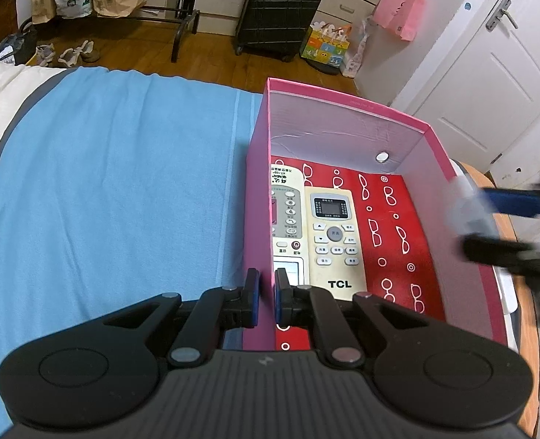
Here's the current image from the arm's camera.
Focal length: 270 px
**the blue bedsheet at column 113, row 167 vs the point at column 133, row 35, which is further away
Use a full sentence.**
When the blue bedsheet at column 113, row 167 and the point at column 133, row 35 are compared by camera distance, the farther is the point at column 133, row 35.

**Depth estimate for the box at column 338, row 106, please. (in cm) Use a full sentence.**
The z-distance from the camera to the box at column 338, row 106 is 26.9cm.

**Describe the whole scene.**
An open box with pink edges sits beside a smooth blue cloth, and white remote-like devices lie inside it on a red surface with white markings. A dark gripper reaches in from the bottom of the view. Behind them is a brown wooden floor with shoes and a few other items on it, and a white door is at the upper right.

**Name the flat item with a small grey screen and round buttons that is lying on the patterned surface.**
It looks like a white remote control with a small display.

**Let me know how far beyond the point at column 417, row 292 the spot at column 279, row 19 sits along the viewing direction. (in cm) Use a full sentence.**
The camera's distance to the spot at column 279, row 19 is greater than its distance to the point at column 417, row 292 by 87.0cm.

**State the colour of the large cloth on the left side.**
The large cloth on the left is blue.

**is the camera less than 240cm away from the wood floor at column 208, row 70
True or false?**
True.

